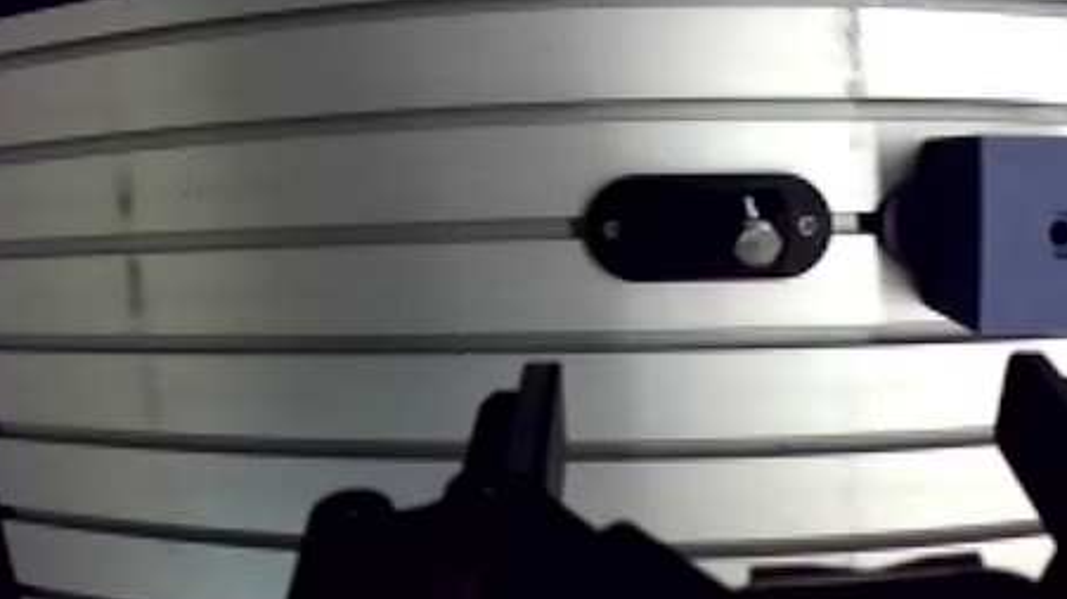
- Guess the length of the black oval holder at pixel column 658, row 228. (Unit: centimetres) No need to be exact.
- Looks like 11 cm.
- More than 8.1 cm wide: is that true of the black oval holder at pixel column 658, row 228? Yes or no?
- No.
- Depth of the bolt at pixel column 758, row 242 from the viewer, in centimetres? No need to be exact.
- It's about 34 cm away.
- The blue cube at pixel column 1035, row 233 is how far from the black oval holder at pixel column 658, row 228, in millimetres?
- 152 mm
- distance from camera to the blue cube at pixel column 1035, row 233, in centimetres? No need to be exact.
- Roughly 32 cm.
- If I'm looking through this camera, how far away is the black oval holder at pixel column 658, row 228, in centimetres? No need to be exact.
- Looks like 38 cm.
